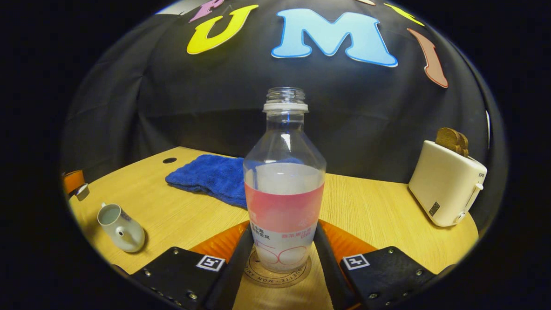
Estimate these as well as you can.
1. Roughly how far is the point at (408, 173) from the point at (296, 93) in the actual scene? Answer in centimetres.
Straight line: 42.5 cm.
2. Can you tell me which is farther away, the point at (338, 103) or the point at (296, 93)?
It's the point at (338, 103).
3. I'd like to know which is nearer the camera: the point at (370, 93) or the point at (350, 161).
The point at (370, 93) is nearer.
